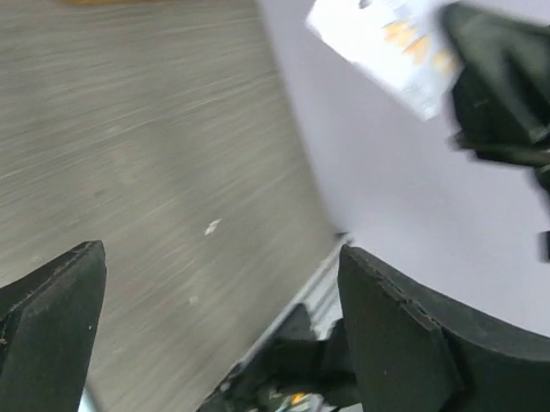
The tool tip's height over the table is 10.5 inches.
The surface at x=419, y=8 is 12.1 inches above the table.
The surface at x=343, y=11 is 11.2 inches above the table.
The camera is 14.2 inches above the table.
